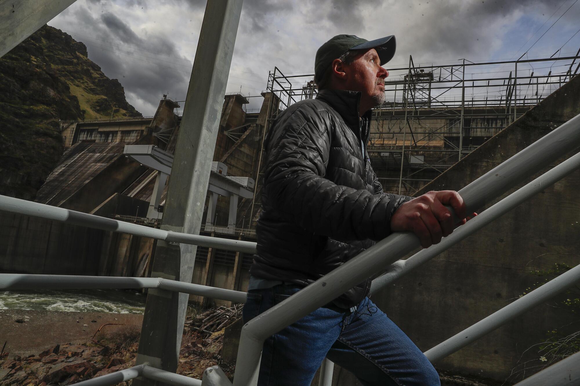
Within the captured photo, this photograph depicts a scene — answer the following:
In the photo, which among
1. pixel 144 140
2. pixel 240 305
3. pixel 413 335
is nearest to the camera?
pixel 413 335

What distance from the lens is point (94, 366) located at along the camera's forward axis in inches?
99.9

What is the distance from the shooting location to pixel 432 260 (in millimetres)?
2291

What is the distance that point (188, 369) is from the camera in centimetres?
266

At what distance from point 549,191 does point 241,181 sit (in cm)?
1446

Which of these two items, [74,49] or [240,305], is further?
[74,49]

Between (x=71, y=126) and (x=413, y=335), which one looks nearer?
(x=413, y=335)

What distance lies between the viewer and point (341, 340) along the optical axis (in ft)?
2.77

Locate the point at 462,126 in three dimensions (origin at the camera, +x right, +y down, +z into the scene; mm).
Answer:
(6772, -2597, 14398)

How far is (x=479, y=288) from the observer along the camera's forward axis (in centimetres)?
218

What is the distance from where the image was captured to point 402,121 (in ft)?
59.4

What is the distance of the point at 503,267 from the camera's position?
221cm

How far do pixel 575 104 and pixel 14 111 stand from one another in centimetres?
3151

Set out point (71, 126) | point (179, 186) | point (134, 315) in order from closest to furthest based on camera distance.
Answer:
point (179, 186), point (134, 315), point (71, 126)

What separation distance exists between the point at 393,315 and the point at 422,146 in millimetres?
15593

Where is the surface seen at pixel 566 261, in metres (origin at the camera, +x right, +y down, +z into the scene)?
(1.61, 0.40, 2.14)

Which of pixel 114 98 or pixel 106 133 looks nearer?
pixel 106 133

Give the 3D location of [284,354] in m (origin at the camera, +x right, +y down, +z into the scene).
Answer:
(-0.01, 0.31, 0.71)

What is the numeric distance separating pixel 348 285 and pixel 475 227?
20.9 inches

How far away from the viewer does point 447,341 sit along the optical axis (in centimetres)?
99

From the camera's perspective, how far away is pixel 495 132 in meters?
16.1

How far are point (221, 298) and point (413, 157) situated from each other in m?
16.8

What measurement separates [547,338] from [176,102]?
2940 centimetres
